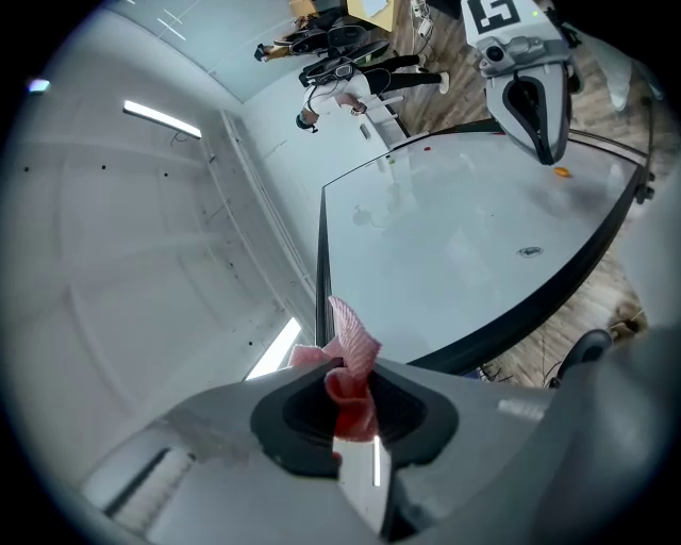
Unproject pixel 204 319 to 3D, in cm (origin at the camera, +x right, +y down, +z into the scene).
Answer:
(-188.7, 59.2, 174.7)

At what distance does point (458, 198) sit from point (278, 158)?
3406 mm

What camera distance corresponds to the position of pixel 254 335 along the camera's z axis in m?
2.364

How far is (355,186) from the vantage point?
0.535m

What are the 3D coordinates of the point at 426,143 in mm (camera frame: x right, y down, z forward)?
(444, -719, 661)

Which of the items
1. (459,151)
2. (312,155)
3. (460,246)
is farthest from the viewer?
(312,155)

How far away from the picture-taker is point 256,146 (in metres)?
2.464

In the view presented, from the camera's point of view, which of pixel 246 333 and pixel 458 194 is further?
pixel 246 333

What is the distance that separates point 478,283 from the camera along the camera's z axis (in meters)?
0.114

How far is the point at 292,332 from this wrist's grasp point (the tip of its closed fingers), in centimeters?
203.7

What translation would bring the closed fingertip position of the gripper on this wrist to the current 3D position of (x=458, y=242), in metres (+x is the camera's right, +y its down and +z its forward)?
(0.118, -0.091, 0.044)

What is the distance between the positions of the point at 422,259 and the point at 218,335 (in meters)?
2.606

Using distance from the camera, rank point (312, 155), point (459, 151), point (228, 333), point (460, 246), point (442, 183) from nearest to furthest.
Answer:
point (460, 246) → point (442, 183) → point (459, 151) → point (228, 333) → point (312, 155)

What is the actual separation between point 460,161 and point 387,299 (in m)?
0.429

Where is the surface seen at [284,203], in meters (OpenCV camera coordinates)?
(-1.078, -1.330, 2.693)

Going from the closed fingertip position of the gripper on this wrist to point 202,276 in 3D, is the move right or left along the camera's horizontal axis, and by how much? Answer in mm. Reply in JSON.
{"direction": "left", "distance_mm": 2135}

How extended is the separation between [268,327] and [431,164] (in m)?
3.104

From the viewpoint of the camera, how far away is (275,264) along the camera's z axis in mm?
2963

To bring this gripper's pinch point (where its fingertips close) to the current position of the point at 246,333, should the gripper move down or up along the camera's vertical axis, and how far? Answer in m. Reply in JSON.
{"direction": "down", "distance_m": 0.858}

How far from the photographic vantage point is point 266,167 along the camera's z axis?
256.4cm

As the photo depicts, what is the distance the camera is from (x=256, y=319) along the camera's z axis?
8.407 ft

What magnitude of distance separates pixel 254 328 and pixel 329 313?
2830mm

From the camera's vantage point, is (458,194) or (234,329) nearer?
(458,194)

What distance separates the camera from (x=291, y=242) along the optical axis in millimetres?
2575

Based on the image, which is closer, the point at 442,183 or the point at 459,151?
the point at 442,183

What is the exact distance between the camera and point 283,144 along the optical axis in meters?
2.404

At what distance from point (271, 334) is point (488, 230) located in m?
3.124
